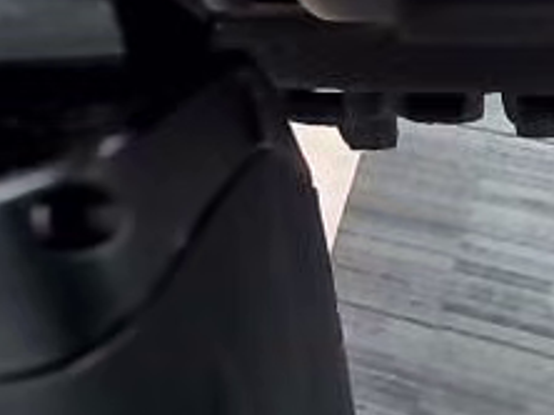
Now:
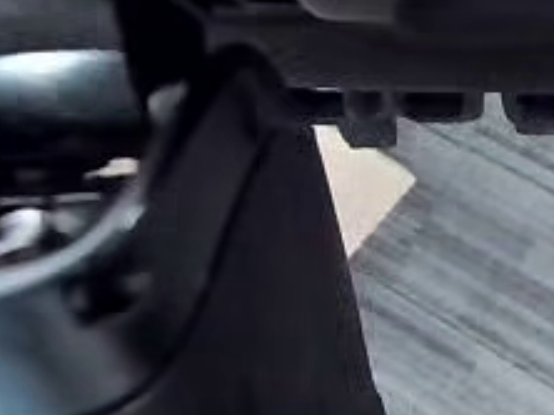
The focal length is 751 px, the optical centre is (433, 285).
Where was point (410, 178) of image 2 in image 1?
[389, 370]
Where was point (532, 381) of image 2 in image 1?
out of view
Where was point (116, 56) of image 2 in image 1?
on the gripper
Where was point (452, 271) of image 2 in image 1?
out of view
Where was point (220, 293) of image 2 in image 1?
on the gripper
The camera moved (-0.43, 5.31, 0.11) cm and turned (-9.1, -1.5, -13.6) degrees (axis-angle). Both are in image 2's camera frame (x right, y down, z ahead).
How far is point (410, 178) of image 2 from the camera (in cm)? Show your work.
Same point in image 1: (389, 370)
Lens distortion: small
Without the rotation = (389, 370) rotated by (9.1, 1.5, 13.6) degrees = (404, 241)
Shift in y = 241 - 178 = 63 px
Pixels from centre = 241 - 285 = -44 px
Depth = (focal length × move down - pixels from centre × move ahead) / shift = (751 × 5.31 - (-44) × 0.11) / 63 = (3987.81 - (-4.84)) / 63 = 3992.65 / 63 = 63.4 cm
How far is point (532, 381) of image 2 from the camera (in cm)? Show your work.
Same point in image 1: out of view, so can't triangulate
Estimated depth ≈ 60.5 cm
